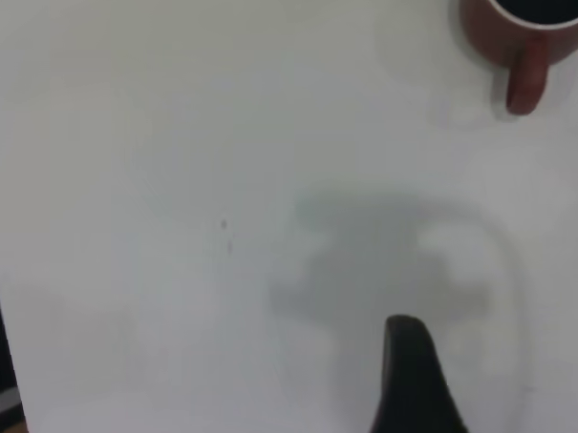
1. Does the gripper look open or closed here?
Can't tell for sure
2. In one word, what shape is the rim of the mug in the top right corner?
Round
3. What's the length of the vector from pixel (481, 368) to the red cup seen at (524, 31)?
The distance is about 0.242 m.
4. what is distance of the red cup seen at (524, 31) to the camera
About 0.362 m.
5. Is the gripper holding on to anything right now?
No, the dark finger at the bottom doesn't appear to be holding anything.
